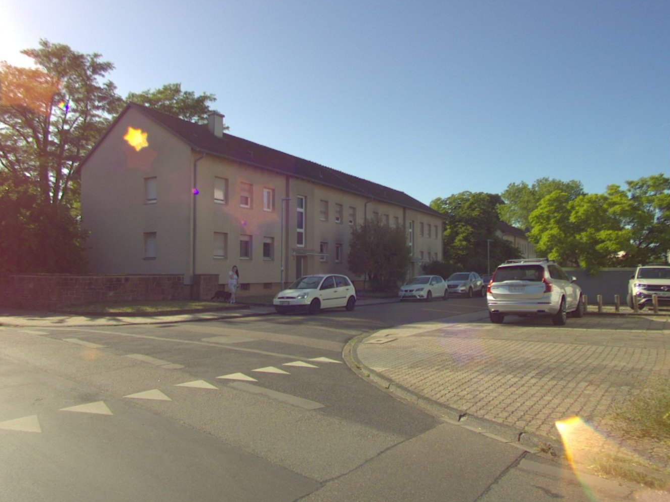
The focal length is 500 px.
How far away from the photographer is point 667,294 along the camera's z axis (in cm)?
1746

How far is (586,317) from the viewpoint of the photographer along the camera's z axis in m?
16.8

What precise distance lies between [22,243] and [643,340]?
22.5m

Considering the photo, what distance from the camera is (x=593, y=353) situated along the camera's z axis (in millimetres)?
9018

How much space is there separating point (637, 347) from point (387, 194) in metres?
39.8

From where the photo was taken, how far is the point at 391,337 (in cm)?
1223

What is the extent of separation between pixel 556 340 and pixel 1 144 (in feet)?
105

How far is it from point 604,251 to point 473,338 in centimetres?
1746

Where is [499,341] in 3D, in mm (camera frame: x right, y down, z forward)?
(3470, 1867, 11079)

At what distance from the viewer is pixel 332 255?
1388 inches

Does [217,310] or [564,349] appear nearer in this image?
[564,349]

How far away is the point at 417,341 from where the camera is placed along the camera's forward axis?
451 inches

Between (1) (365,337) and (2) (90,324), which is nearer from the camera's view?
(1) (365,337)

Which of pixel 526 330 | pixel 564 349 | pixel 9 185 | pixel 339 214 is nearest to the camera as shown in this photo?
pixel 564 349

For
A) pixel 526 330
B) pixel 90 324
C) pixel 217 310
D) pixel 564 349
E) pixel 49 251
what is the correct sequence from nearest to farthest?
pixel 564 349 → pixel 526 330 → pixel 90 324 → pixel 217 310 → pixel 49 251

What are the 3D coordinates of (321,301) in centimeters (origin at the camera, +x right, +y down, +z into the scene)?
(-52, 179, 1835)

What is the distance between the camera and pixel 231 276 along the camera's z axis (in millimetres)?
21194

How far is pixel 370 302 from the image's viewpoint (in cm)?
2733

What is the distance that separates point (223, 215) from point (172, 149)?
404 centimetres

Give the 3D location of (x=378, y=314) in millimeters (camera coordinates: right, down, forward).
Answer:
(1609, 2315, 19176)

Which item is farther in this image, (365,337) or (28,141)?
(28,141)

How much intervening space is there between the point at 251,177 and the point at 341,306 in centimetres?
1131

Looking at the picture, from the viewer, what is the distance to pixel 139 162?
2567 cm
